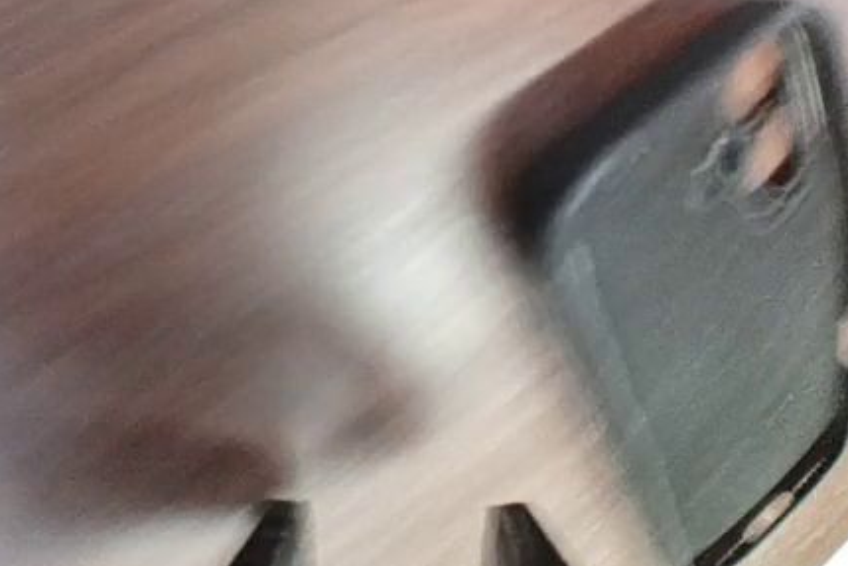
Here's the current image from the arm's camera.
1. Need to align with the black soft phone case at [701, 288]: what's my horizontal and vertical correction in cm? Roughly is fine.
6 right and 2 up
2. From the tips of the fingers, how far forward along the approach axis is the black soft phone case in cm? Roughly is fine.
4
